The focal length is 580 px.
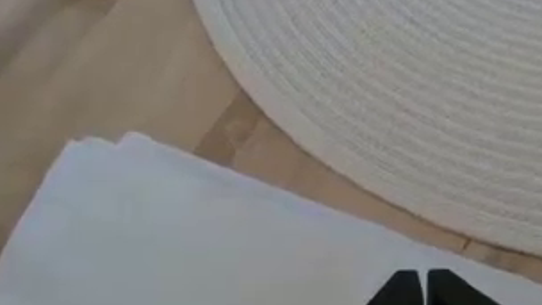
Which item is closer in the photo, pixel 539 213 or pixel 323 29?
pixel 539 213

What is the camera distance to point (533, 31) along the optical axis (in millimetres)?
210

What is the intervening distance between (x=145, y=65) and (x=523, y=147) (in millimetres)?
152

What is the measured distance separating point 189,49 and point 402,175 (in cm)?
10.4

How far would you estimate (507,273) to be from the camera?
0.572ft

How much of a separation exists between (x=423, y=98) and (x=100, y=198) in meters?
0.12

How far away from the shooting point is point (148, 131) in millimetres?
232

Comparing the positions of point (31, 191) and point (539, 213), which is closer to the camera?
point (539, 213)

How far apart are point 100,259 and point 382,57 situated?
0.411 ft

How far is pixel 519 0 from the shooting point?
0.22m

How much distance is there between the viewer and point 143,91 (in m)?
0.24

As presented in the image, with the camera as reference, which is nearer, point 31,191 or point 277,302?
point 277,302

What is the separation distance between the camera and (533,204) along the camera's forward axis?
0.18 meters

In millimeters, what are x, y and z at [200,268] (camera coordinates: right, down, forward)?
(-23, 39, 195)

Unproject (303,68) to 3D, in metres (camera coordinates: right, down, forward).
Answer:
(0.013, -0.032, 0.226)

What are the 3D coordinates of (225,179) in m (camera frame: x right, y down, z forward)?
(-0.016, 0.010, 0.212)

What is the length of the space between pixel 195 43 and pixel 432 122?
104 millimetres

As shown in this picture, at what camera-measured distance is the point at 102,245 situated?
0.21 m

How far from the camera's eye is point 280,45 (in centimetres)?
23.4

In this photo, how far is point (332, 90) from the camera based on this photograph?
8.59 inches

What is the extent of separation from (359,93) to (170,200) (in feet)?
0.26
